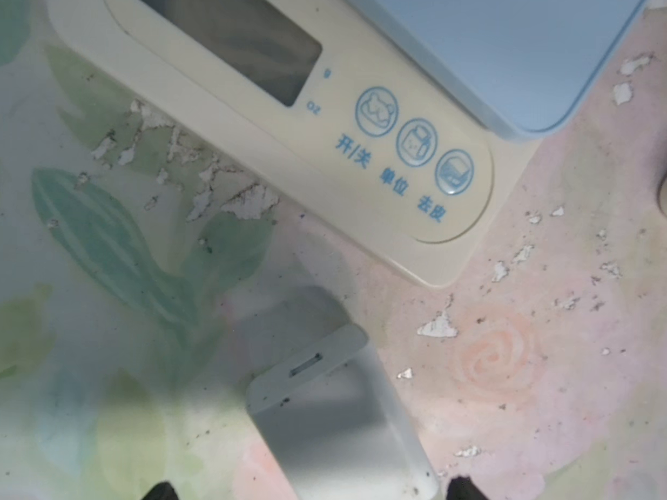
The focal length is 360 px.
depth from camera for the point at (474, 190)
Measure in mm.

115 mm.

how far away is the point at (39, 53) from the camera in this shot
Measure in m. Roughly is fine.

0.10 m.

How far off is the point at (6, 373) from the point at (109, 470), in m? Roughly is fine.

0.05 m.

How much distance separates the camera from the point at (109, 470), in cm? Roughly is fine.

12 cm.

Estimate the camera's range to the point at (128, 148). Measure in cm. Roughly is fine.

11 cm.

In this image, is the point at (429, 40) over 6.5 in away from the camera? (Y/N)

N.

